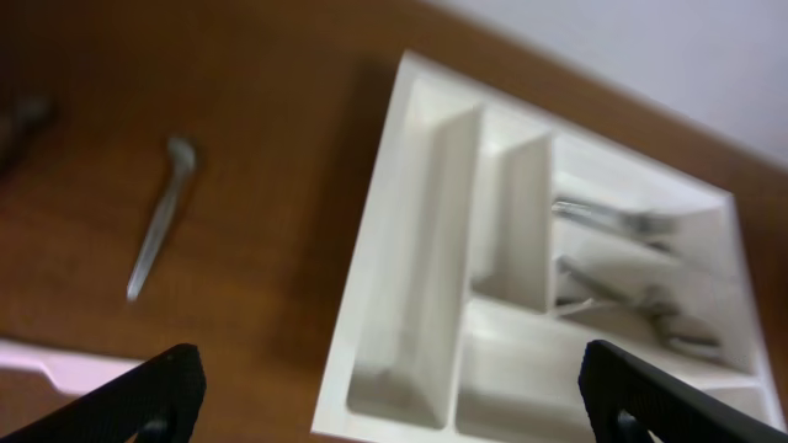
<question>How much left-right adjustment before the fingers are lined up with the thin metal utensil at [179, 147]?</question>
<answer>17.9 cm left</answer>
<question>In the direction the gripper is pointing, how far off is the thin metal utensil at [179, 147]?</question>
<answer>around 25.2 cm</answer>
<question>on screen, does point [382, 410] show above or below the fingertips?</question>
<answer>below</answer>
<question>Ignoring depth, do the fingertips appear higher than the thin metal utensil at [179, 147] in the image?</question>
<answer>no</answer>
